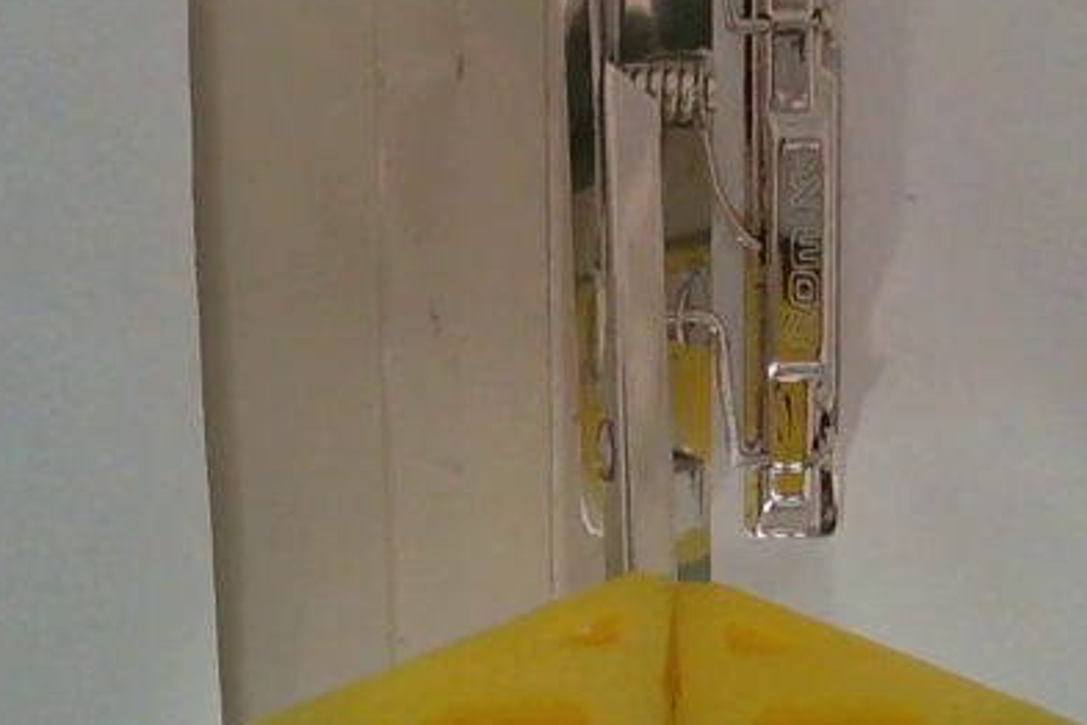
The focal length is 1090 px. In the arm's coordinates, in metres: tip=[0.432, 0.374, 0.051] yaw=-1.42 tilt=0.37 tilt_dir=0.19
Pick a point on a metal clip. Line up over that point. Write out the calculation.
Metal clip: pixel (739, 233)
Where the gripper would land: (680, 537)
Offset right in the image ≈ 0.006 m
Offset up in the image ≈ 0.031 m
Image right, in the arm's axes = (cos(yaw), sin(yaw)) = (cos(-1.42), sin(-1.42)) = (0.150, -0.989)
Image up, in the arm's axes = (-sin(yaw), cos(yaw)) = (0.989, 0.150)
Move = offset right · image right + offset up · image up = 0.006 · (0.150, -0.989) + 0.031 · (0.989, 0.150) = (0.032, -0.001) m
Target = tip + move = (0.432, 0.374) + (0.032, -0.001) = (0.464, 0.373) m
Distance to move = √(0.032² + (-0.001)²) = 0.032 m
Lined up before moving (within 0.02 m)? 0.032 ≥ 0.02, so no
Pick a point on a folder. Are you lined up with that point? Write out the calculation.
Folder: pixel (795, 233)
Where the gripper would land: (680, 537)
Offset right in the image ≈ 0.013 m
Offset up in the image ≈ 0.031 m
Image right, in the arm's axes = (cos(yaw), sin(yaw)) = (cos(-1.42), sin(-1.42)) = (0.150, -0.989)
Image up, in the arm's axes = (-sin(yaw), cos(yaw)) = (0.989, 0.150)
Move = offset right · image right + offset up · image up = 0.013 · (0.150, -0.989) + 0.031 · (0.989, 0.150) = (0.033, -0.008) m
Target = tip + move = (0.432, 0.374) + (0.033, -0.008) = (0.465, 0.366) m
Distance to move = √(0.033² + (-0.008)²) = 0.034 m
Lined up (within 0.02 m)? 0.034 ≥ 0.02, so no
